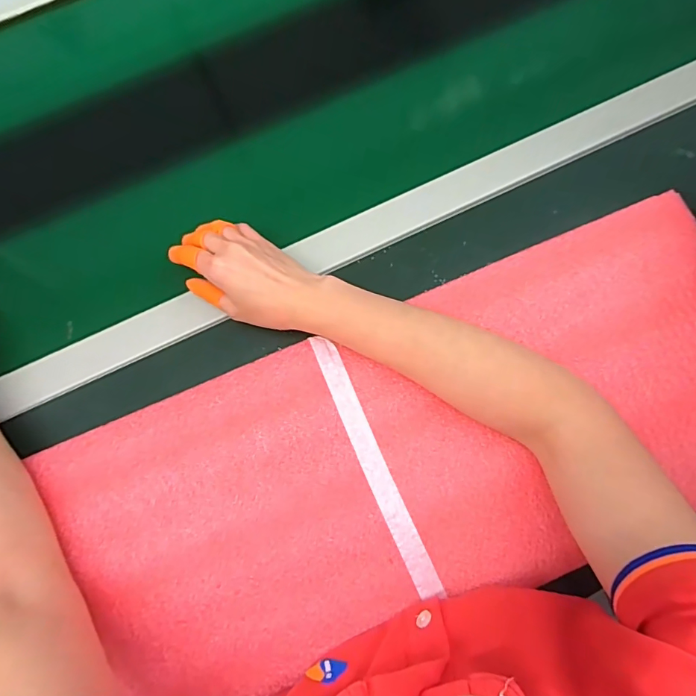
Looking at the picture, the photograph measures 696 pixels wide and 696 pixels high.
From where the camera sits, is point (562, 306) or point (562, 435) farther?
point (562, 306)

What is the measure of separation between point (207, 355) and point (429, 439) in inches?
8.44

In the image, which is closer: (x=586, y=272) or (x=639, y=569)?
(x=639, y=569)

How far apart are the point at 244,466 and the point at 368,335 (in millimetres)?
148

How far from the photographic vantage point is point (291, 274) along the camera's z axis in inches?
14.91

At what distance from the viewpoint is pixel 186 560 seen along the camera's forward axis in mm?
349

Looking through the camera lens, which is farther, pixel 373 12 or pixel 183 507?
pixel 373 12

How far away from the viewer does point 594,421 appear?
0.895 ft

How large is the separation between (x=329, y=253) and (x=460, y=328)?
0.516 ft

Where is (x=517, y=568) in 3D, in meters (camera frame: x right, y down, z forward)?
(0.132, 0.172, 0.318)

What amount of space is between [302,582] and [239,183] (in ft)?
1.559

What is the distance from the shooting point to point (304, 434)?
0.370 meters

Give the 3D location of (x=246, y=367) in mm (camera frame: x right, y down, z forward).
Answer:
(-86, 19, 395)

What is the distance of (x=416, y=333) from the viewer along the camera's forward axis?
0.343m

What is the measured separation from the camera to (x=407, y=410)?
1.203ft

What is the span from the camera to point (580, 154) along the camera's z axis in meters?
0.434

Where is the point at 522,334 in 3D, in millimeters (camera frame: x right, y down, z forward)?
(152, -10, 375)

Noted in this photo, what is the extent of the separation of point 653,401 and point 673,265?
0.417ft

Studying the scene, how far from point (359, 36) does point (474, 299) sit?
42.9cm

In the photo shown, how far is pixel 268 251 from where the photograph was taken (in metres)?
0.394

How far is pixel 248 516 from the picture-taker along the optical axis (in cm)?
35.4

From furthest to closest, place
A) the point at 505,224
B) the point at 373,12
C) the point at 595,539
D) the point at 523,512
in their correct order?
the point at 373,12, the point at 505,224, the point at 523,512, the point at 595,539

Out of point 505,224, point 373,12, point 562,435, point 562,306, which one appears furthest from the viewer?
point 373,12
